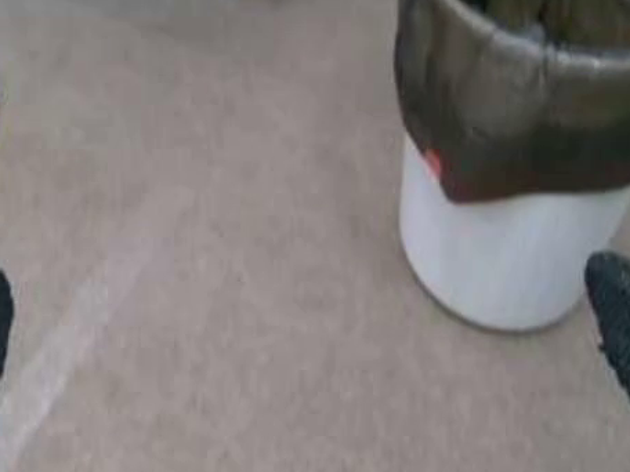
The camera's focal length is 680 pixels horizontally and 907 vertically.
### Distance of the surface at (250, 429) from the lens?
63.6 centimetres or so.

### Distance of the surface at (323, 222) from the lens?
79.2 centimetres or so.

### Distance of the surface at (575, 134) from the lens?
54.7 centimetres or so.

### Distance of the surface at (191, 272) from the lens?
73.4 centimetres or so.

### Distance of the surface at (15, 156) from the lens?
81.5 centimetres or so.

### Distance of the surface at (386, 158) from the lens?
86.0 centimetres or so.

